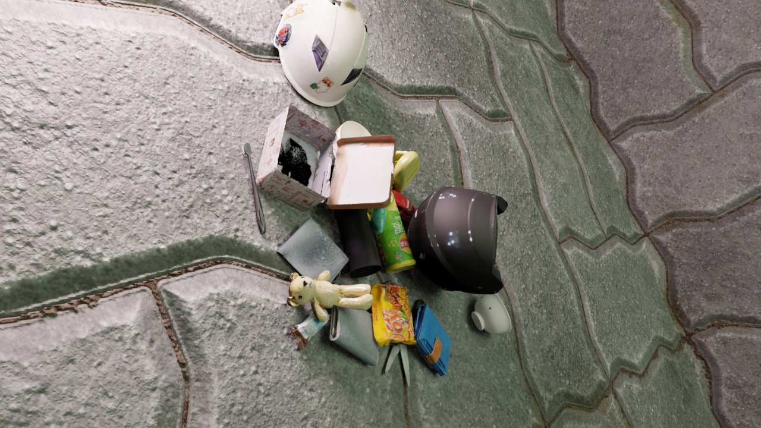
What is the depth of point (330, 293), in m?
0.97
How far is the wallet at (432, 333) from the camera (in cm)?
120.5
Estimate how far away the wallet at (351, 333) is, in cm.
105.9
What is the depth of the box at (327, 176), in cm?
110.1
